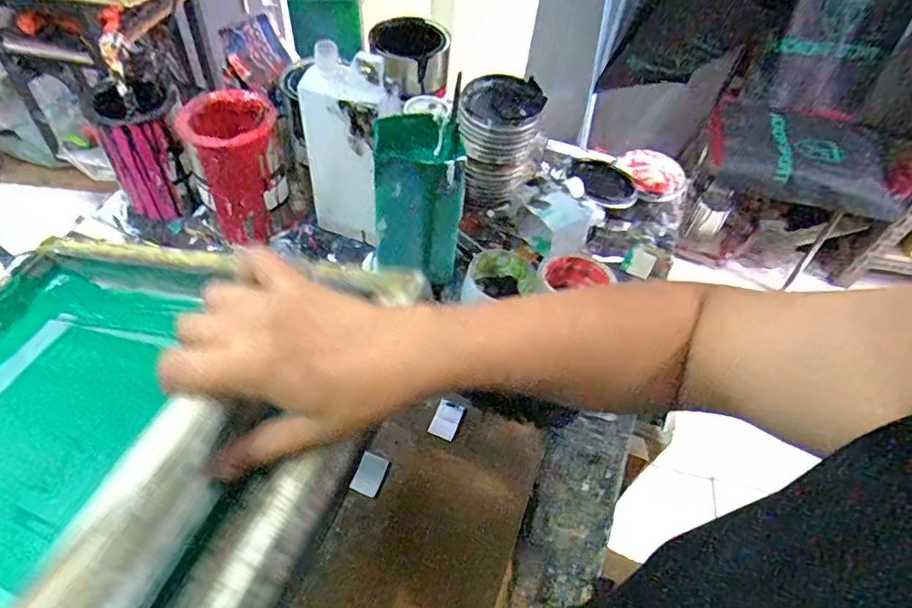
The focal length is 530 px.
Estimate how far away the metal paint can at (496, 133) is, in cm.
68.7
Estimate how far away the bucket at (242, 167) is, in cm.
67.3
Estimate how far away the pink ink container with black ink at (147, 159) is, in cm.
69.5
